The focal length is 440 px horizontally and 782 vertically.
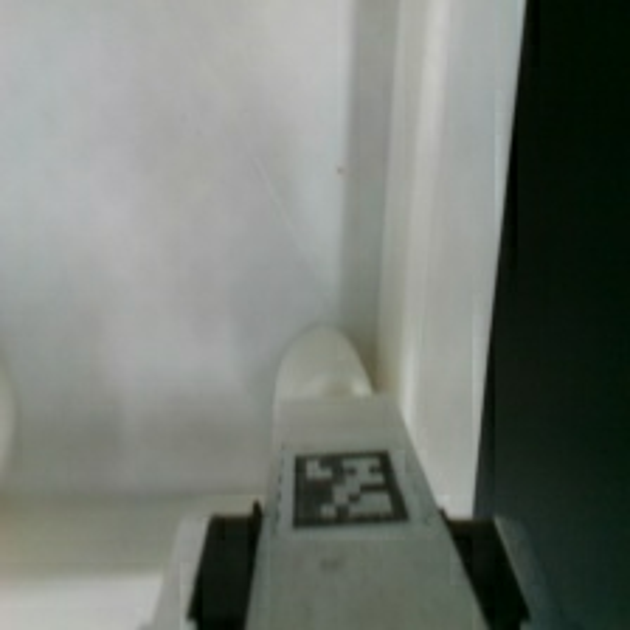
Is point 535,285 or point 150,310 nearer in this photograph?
point 150,310

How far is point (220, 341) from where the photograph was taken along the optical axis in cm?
14.5

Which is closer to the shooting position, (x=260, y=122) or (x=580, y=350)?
(x=260, y=122)

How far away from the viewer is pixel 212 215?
138 millimetres

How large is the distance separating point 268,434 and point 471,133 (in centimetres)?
8.4

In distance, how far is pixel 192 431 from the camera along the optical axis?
0.488 ft

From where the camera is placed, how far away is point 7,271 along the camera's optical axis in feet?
0.435

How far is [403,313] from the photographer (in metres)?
0.125

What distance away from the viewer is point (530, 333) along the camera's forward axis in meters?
0.164

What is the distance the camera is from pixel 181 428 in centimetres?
14.8

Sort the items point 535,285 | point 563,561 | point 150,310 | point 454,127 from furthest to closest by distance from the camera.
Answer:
point 563,561
point 535,285
point 150,310
point 454,127

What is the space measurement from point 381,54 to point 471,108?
0.032 meters

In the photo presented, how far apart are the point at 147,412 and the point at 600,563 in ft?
0.603

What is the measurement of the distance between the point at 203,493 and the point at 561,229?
0.136 m

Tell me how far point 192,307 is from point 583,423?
0.149 m

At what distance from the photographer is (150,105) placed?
131mm

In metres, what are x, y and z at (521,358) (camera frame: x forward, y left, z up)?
(0.165, -0.075, -0.010)

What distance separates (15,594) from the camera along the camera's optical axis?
0.123 meters

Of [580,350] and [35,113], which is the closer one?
[35,113]

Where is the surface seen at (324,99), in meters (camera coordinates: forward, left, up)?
(0.137, -0.002, 0.037)

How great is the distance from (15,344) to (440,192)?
0.129 m

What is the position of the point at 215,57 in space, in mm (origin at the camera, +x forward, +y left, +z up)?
(131, 31, 42)

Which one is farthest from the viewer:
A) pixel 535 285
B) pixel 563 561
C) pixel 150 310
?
pixel 563 561
